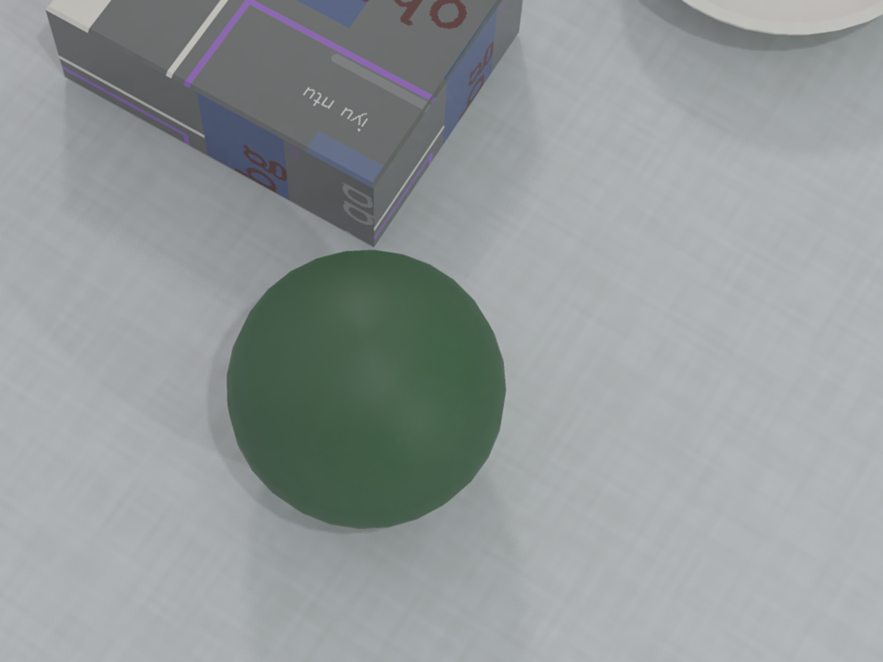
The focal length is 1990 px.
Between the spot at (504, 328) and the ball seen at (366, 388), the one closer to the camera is the ball seen at (366, 388).
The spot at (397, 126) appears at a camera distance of four hundred twenty-six millimetres.
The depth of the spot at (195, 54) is four hundred thirty-one millimetres.
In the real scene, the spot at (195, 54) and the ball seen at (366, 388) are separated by ninety-eight millimetres, point to point.
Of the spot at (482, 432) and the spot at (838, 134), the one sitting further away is the spot at (838, 134).
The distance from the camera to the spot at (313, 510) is three hundred ninety-four millimetres.
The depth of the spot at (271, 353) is three hundred eighty-four millimetres.
